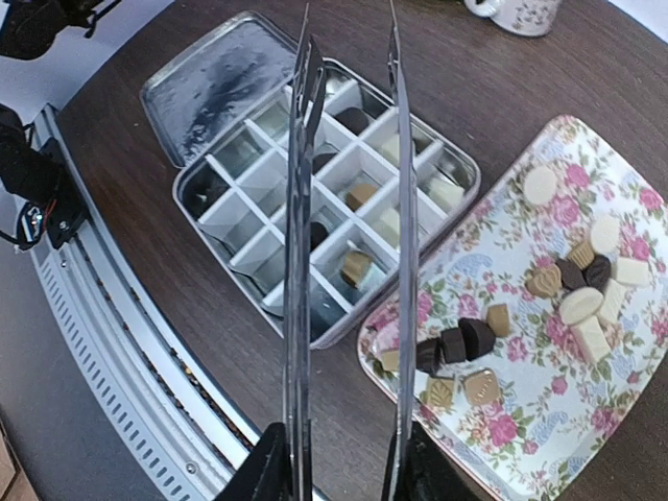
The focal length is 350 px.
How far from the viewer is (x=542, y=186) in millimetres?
257

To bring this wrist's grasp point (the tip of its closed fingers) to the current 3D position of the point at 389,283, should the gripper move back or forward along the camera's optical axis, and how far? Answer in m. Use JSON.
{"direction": "forward", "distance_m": 0.151}

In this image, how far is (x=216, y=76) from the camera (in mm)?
369

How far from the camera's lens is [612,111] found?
0.937ft

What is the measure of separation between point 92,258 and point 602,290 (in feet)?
1.658

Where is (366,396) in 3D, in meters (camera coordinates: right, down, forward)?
(0.022, 0.115, 0.259)

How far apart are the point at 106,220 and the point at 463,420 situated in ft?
1.347

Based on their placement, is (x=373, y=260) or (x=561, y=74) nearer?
(x=373, y=260)

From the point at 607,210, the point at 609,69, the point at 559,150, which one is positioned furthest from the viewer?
the point at 609,69

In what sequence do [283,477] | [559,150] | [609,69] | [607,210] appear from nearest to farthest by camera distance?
1. [283,477]
2. [607,210]
3. [559,150]
4. [609,69]

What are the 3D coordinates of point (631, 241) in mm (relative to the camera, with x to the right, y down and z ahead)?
(265, -6, 245)

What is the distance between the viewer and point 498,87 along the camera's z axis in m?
0.312

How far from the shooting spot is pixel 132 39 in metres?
0.445

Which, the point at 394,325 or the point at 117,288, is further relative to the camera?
the point at 117,288

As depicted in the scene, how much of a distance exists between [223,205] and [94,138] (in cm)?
29.8

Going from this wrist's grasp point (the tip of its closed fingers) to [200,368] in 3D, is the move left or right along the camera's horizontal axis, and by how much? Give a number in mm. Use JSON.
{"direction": "left", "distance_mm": 123}

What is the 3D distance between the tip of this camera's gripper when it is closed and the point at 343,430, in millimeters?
185

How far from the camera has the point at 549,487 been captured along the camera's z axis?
201 millimetres

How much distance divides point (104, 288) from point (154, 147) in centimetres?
17.0

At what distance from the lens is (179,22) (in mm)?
428

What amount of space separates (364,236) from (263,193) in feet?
0.351

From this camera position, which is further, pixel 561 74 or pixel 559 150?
pixel 561 74

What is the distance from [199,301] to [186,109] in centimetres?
22.2

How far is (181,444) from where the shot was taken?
264 millimetres

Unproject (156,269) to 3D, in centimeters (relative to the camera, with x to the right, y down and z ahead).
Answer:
(-18.0, 2.2, 31.8)

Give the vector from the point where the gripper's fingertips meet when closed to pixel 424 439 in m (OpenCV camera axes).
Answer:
(0.020, -0.007, -0.014)

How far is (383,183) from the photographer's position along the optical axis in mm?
284
